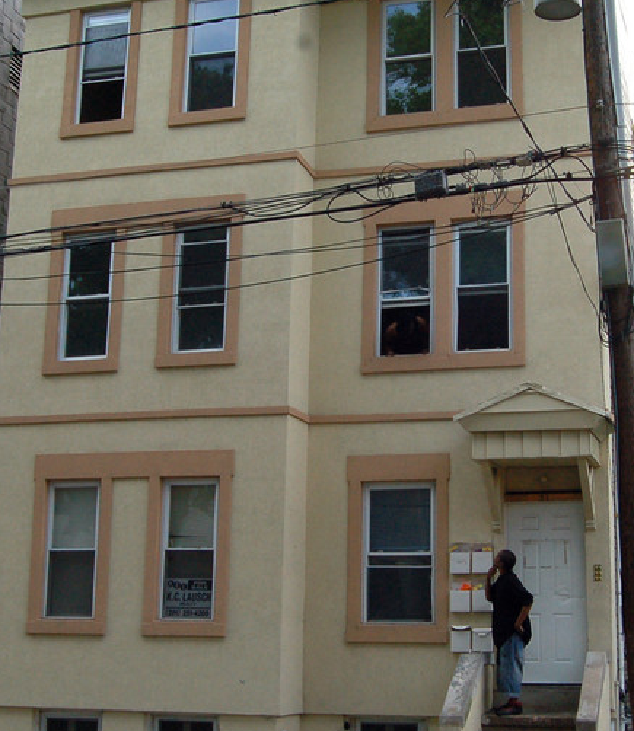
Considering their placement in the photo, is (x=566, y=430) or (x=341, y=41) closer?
(x=566, y=430)

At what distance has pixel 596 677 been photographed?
43.5 feet

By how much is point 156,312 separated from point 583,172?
556 cm

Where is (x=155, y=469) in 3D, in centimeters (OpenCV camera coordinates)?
(-196, 126, 1540)

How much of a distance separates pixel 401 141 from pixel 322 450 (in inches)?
159

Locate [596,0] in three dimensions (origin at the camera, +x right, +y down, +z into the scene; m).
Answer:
(2.54, -3.31, 11.31)

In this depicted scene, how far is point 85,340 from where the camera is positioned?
16.3 meters

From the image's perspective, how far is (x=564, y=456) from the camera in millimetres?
14029

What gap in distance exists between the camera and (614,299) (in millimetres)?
10823

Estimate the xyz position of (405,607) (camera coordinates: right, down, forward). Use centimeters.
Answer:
(105, 285, 1495)

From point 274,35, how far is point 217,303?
3556 millimetres

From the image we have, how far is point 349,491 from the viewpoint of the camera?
15344mm

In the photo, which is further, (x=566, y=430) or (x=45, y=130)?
(x=45, y=130)

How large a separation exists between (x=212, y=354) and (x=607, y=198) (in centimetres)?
601

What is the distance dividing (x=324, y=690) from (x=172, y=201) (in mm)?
6294

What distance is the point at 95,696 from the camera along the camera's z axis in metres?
15.0

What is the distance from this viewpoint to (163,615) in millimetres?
15079

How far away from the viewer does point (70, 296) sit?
16.4m

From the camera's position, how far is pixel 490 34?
52.7ft

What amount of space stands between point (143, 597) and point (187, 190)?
16.7 feet
